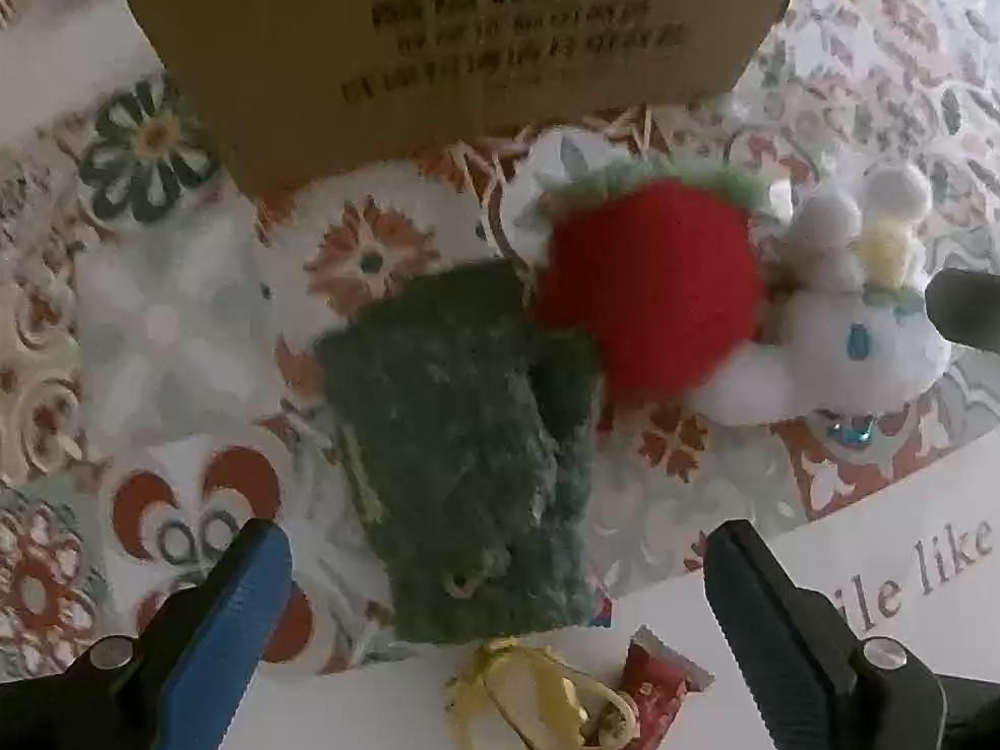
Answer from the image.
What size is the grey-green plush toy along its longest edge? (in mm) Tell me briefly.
Looks like 119 millimeters.
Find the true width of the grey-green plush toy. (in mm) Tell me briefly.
roughly 76 millimeters
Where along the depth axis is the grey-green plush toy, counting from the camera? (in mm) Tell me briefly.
184 millimeters or so.
